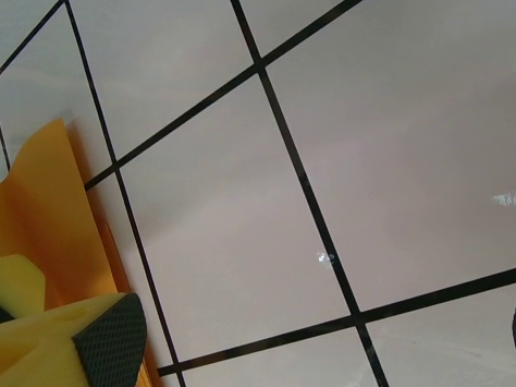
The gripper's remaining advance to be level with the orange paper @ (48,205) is 12.8 cm.
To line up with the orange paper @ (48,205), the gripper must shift left.
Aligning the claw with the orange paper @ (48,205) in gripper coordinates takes 15.1 cm to the left and 5.6 cm down.
